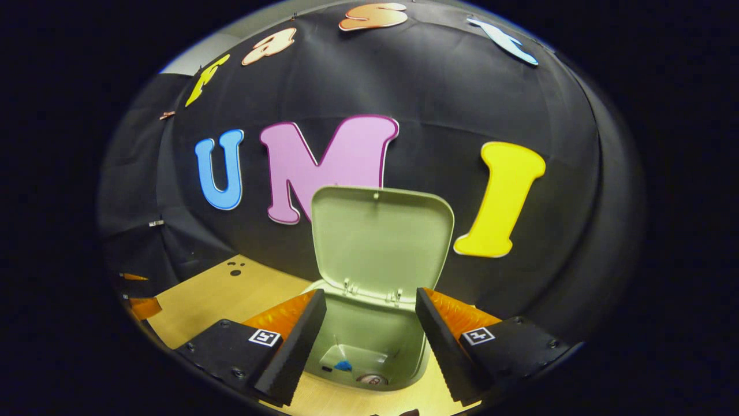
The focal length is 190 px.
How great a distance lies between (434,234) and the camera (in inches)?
8.28

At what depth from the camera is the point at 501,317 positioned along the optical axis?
0.46 meters

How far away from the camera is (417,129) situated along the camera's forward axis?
31.5 cm

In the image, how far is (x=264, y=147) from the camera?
1.335 ft

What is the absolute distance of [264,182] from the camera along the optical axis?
45.3 centimetres

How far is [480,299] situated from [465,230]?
32.3 cm

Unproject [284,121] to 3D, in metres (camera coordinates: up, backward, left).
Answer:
(0.259, -0.367, 0.211)

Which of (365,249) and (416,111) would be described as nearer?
(365,249)

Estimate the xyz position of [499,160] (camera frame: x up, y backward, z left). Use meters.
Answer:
(0.118, -0.286, -0.254)

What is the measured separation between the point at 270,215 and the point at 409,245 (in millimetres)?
442

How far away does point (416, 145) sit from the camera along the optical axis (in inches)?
12.93

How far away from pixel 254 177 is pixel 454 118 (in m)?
0.53

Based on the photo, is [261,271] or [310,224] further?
[261,271]

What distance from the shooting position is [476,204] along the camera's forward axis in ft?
1.12

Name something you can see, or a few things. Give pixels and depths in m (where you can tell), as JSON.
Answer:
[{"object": "open garbage bin", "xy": [369, 346], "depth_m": 0.357}, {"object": "pop can", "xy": [370, 379]}]

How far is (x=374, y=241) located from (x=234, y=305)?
2.034ft

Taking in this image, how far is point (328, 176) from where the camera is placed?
399mm
